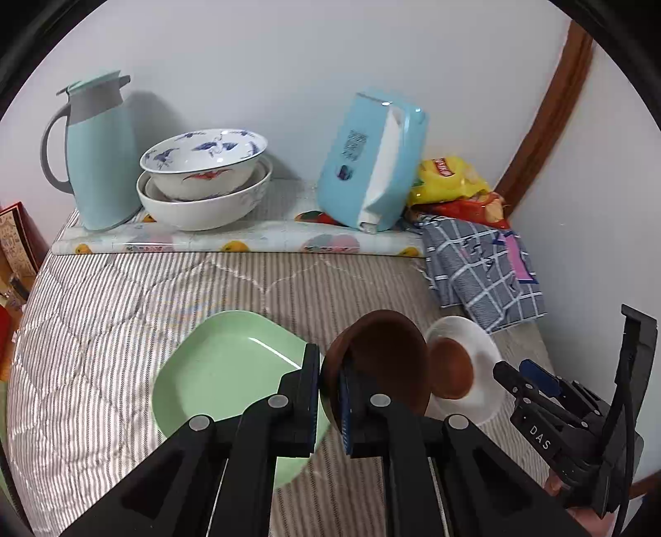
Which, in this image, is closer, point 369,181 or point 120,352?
point 120,352

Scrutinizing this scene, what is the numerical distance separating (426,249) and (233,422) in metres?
0.343

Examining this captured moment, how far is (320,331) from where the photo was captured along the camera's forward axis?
274 mm

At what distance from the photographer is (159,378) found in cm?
16.9

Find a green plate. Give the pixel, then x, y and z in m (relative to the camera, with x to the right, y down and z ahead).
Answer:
(223, 371), at (-0.094, 0.077, 0.210)

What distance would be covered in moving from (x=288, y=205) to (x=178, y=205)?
0.636 feet

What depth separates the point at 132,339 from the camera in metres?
0.212

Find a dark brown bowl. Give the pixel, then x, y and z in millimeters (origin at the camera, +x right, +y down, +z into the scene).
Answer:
[384, 364], at (32, 42, 132)

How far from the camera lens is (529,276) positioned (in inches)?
14.62

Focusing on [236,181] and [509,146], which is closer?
[236,181]

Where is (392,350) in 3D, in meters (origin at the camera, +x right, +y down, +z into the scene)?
(0.036, 0.034, 0.132)

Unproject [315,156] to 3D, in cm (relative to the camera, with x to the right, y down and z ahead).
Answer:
(-2.1, -23.6, 41.7)

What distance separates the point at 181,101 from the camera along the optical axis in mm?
274

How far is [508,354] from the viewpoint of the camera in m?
0.313

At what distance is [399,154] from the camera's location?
0.786ft

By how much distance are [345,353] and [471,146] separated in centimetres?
56.1

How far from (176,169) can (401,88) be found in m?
0.396

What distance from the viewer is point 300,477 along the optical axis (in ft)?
0.590

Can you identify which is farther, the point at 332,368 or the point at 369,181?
the point at 369,181

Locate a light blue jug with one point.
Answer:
[98, 152]
